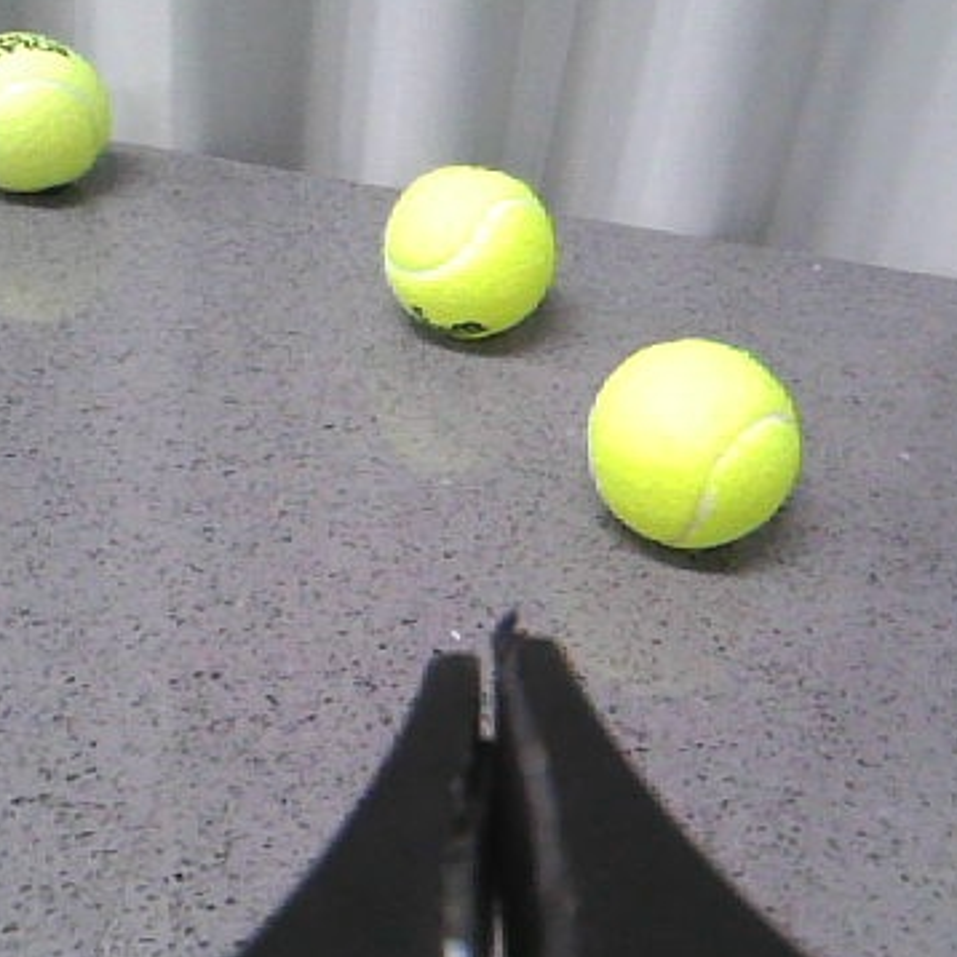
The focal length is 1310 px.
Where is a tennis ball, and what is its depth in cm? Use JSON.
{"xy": [691, 421], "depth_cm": 39.8}
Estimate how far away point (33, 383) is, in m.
0.458
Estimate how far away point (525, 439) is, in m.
0.471
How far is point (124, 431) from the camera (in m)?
0.443
